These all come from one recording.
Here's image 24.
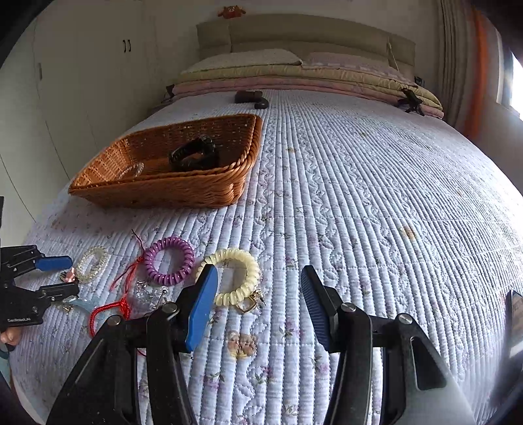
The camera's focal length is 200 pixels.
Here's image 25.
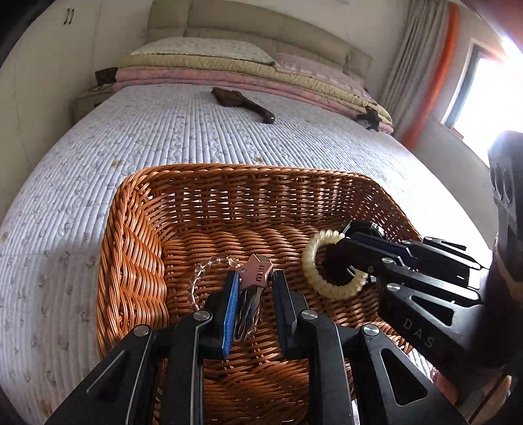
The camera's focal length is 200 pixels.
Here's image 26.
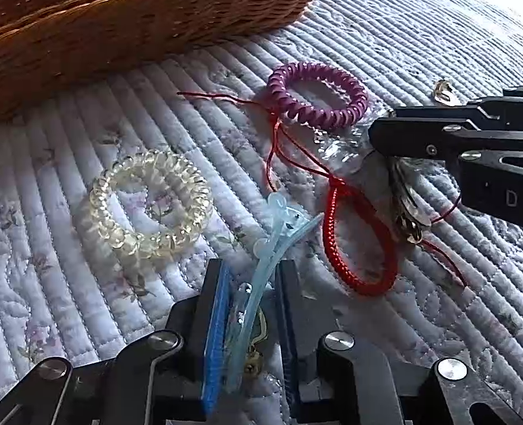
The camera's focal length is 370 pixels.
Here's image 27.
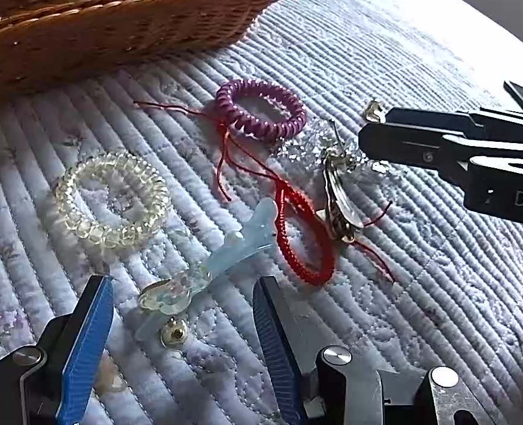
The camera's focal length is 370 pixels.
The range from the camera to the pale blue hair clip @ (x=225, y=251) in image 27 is 15 centimeters.
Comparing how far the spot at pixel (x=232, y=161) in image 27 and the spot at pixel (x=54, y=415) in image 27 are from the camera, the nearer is the spot at pixel (x=54, y=415) in image 27.
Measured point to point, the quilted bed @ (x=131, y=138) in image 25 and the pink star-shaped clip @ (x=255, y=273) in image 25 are 33 centimeters apart.
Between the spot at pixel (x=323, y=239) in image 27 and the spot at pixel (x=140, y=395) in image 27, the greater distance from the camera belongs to the spot at pixel (x=323, y=239) in image 27.
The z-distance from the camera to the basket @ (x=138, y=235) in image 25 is 12 centimeters.
